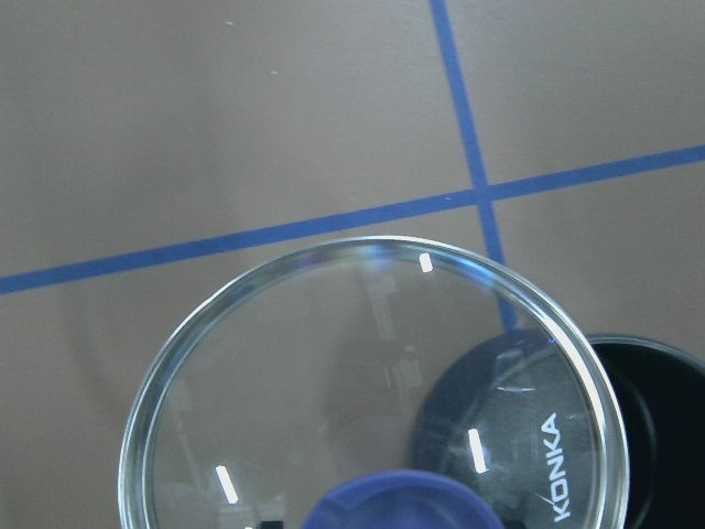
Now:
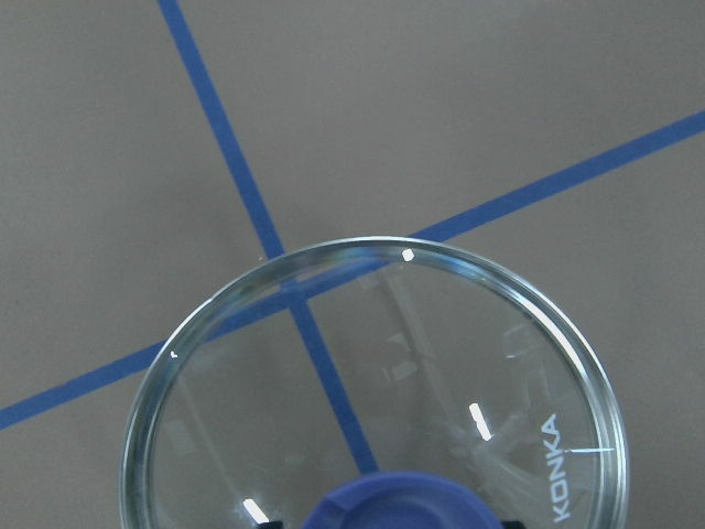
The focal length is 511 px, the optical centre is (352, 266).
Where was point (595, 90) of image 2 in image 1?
[129, 201]
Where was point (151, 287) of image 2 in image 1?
out of view
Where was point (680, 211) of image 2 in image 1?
[176, 317]
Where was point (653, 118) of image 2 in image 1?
[172, 235]
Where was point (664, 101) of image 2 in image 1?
[185, 223]
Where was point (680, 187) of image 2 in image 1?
[181, 298]
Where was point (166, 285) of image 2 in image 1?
out of view
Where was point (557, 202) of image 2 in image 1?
[75, 288]
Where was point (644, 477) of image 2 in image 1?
out of view
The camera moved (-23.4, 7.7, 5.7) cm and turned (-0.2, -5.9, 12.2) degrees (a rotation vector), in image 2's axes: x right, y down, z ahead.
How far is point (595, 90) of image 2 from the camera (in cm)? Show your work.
In image 1: (129, 201)
Lens distortion: small
Without the rotation = (129, 201) rotated by (0.2, 5.9, -12.2) degrees = (180, 243)
Disparity in x = 180 - 595 = -415 px
Pixels from centre = 180 - 352 = -172 px
Depth = (focal length × move right - pixels from centre × move ahead) / disparity = (511 × (-23.4) - (-172) × 5.7) / (-415) = (-11957.4 - (-980.4)) / (-415) = -10977 / (-415) = 26.5 cm
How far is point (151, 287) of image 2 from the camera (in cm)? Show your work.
In image 1: out of view, so can't triangulate
Depth by eye ≈ 27.3 cm
